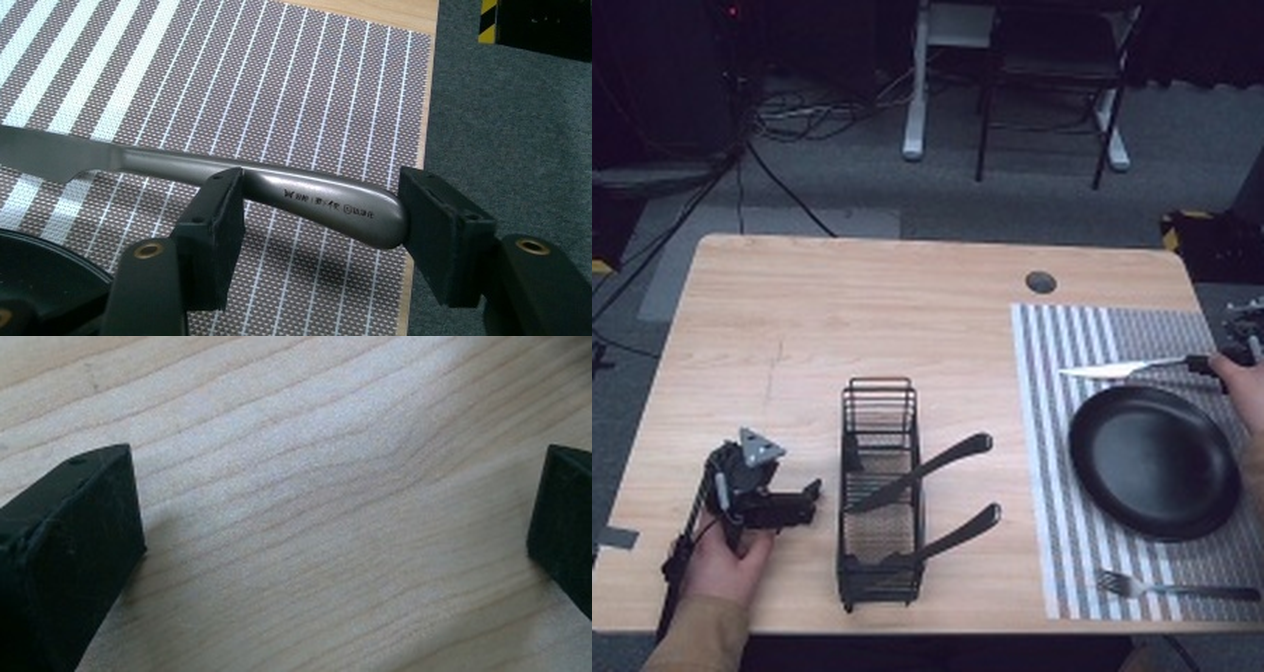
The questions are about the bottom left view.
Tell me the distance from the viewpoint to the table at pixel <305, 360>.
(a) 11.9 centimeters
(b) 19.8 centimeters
a
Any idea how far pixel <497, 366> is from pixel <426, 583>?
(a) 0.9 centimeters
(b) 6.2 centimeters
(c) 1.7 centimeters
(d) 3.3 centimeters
b
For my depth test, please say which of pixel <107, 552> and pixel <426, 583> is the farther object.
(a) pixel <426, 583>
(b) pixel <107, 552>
a
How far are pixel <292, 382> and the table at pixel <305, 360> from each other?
0.7 centimeters.
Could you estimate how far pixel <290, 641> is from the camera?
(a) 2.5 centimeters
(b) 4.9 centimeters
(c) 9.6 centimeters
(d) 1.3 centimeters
c
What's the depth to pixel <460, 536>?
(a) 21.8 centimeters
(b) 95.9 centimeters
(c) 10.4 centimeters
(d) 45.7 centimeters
c
